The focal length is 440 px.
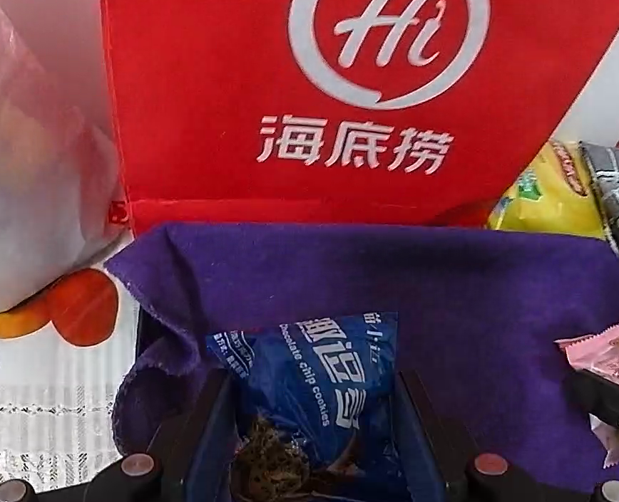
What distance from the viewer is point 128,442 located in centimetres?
14.0

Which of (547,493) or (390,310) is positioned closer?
(547,493)

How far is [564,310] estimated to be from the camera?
274 mm

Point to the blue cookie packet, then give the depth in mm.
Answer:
[319, 396], 101 mm

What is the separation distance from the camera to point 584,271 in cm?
28.1

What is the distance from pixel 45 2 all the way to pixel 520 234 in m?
0.34

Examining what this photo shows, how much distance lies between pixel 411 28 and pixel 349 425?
14.8 centimetres

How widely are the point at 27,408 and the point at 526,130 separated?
29.4cm

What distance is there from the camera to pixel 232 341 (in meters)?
0.11

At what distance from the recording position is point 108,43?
140mm

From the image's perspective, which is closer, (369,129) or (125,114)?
(125,114)

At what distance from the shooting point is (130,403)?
0.493 ft

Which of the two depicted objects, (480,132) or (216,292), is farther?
(216,292)

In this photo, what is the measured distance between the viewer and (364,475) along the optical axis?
95 millimetres

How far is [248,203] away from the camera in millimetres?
225

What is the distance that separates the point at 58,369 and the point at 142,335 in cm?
6.1

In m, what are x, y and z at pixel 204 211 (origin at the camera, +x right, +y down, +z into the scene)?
(-0.054, -0.020, 0.222)

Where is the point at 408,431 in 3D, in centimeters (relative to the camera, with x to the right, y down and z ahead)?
(2.2, 3.9, 8.9)
